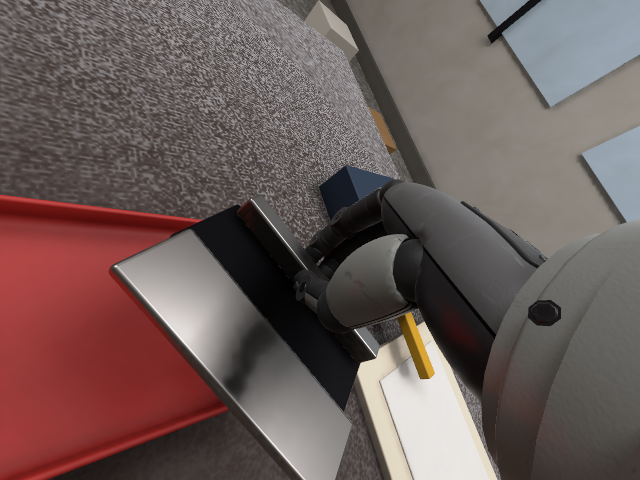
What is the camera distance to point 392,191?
0.345ft

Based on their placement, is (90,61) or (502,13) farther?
(502,13)

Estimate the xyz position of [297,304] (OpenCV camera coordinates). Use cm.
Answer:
(-1.3, 3.8, 16.0)

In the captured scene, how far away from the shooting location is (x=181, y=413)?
18.6cm

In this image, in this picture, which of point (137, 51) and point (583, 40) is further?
point (583, 40)

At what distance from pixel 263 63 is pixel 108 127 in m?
0.31

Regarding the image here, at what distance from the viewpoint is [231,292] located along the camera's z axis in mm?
116

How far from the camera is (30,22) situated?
229 mm

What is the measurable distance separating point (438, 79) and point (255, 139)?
11.663 feet

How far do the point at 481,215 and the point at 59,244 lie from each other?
0.24 m

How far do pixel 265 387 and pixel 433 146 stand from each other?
11.636ft

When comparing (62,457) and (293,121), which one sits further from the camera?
(293,121)

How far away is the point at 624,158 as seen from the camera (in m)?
2.12

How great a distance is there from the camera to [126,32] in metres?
0.29

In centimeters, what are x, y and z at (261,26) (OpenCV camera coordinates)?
(-10.9, -39.9, 50.3)

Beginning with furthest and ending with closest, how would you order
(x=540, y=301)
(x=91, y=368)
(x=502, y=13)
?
(x=502, y=13) → (x=91, y=368) → (x=540, y=301)

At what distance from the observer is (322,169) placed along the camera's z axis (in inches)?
17.47

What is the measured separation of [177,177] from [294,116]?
0.849 feet

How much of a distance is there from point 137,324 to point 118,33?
0.30 meters

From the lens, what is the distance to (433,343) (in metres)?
0.43

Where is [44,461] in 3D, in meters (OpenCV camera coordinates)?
(-0.143, 0.115, 0.140)

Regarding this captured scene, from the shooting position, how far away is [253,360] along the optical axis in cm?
10.8

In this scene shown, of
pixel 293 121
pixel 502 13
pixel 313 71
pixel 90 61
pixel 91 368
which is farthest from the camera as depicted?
pixel 502 13
